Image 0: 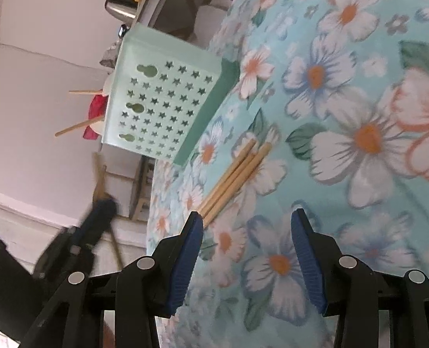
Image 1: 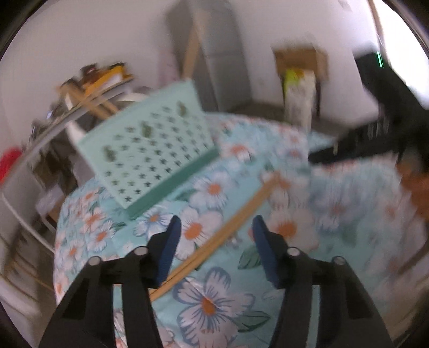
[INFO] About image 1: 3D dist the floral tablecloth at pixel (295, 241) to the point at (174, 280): 0.121 m.
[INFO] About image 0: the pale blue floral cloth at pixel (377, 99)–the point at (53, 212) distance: 1.873 m.
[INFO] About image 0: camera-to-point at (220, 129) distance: 0.241 m.
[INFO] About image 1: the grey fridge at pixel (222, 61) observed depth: 1.494 m.
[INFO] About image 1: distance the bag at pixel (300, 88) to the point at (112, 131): 1.379 m.
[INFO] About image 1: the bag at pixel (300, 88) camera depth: 1.046 m.
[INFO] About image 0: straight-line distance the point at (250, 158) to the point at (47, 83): 2.567 m.
